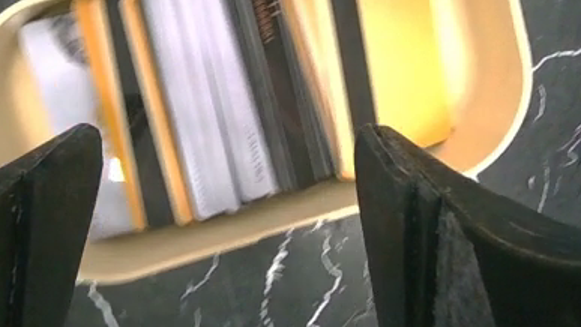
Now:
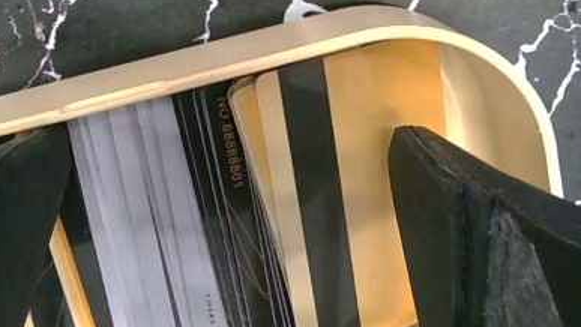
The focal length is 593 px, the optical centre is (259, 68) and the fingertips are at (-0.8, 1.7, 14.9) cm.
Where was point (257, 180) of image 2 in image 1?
[288, 29]
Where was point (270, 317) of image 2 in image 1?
[304, 146]
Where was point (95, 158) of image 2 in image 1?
[164, 15]
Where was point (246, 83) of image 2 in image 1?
out of view
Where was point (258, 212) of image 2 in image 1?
[291, 56]
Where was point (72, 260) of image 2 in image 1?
[157, 92]
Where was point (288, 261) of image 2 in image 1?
[320, 91]
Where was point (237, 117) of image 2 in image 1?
out of view
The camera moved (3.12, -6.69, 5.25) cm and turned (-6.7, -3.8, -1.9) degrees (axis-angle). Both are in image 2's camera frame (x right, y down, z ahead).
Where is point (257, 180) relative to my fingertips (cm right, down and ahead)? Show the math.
Match in image 1: (288, 29)
Lens distortion: small
Without the rotation = (288, 29) rotated by (6.7, 3.8, 1.9) degrees = (331, -40)
Disparity in y = -40 - 180 = -220 px
Pixels from centre = -40 - 68 = -108 px
Depth = (focal length * move down - pixels from centre * move ahead) / disparity = (593 * (-6.69) - (-108) * 5.25) / (-220) = (-3967.17 - (-567)) / (-220) = -3400.17 / (-220) = 15.5 cm
Right of the camera = (x - centre x) * depth / focal length = (257 - 259) * 15.5 / 593 = -0.1 cm
Down from the camera = (y - centre y) * depth / focal length = (180 - 68) * 15.5 / 593 = 2.9 cm
From the fingertips = (right, down, depth) - fingertips = (-0.1, 2.9, 15.5) - (-0.8, 1.7, 14.9) = (0.7, 1.2, 0.6) cm
Between the fingers? maybe
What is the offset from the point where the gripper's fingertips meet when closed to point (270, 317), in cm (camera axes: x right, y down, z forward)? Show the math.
Match in image 1: (304, 146)
Lens distortion: small
Without the rotation = (304, 146) rotated by (6.7, 3.8, 1.9) degrees = (342, 79)
Disparity in y = 79 - 317 = -238 px
Pixels from centre = 79 - 68 = 11 px
Depth = (focal length * move down - pixels from centre * move ahead) / disparity = (593 * (-6.69) - 11 * 5.25) / (-238) = (-3967.17 - 57.75) / (-238) = -4024.92 / (-238) = 16.9 cm
Right of the camera = (x - centre x) * depth / focal length = (270 - 259) * 16.9 / 593 = 0.3 cm
Down from the camera = (y - centre y) * depth / focal length = (317 - 68) * 16.9 / 593 = 7.1 cm
From the fingertips = (right, down, depth) - fingertips = (0.3, 7.1, 16.9) - (-0.8, 1.7, 14.9) = (1.1, 5.4, 2.0) cm
Between the fingers? no
